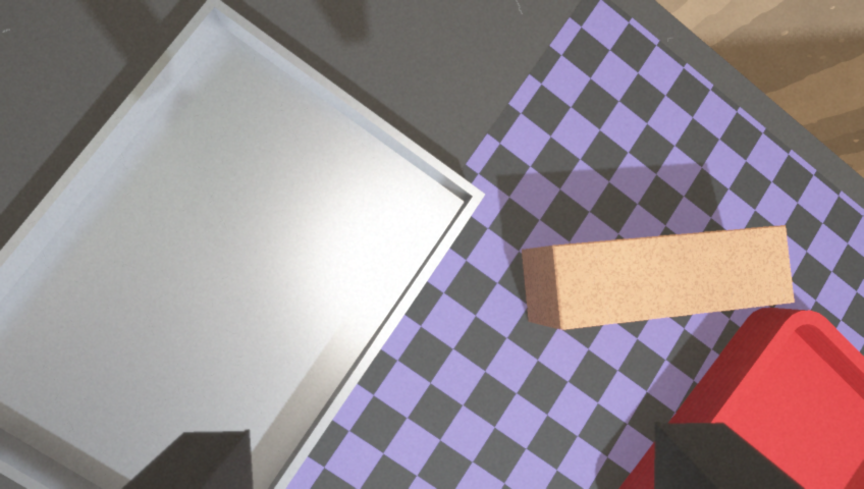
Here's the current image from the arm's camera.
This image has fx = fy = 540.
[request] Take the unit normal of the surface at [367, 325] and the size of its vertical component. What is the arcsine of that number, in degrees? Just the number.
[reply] 90
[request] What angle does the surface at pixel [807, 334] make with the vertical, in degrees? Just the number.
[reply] 1
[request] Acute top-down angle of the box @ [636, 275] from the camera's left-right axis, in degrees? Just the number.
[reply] 5
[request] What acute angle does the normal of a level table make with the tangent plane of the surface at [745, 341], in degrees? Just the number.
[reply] 0
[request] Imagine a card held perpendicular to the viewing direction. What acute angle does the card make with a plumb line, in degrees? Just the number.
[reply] 79
